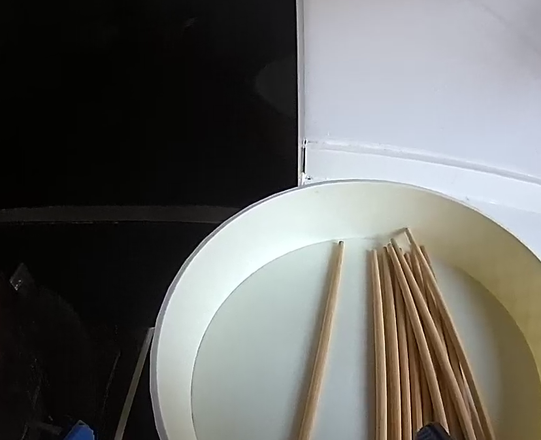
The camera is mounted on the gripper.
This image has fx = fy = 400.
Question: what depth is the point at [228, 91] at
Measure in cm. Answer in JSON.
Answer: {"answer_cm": 31.6}

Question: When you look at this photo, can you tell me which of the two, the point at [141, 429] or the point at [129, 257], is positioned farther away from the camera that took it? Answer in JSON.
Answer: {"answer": "point at [129, 257]"}

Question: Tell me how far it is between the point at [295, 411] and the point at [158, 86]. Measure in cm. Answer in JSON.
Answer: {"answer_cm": 27.3}

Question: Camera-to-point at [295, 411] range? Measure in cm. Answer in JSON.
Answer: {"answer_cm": 23.4}

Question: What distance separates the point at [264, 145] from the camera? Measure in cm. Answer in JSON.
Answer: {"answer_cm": 34.8}

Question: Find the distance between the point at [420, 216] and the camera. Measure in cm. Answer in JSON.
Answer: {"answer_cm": 32.0}

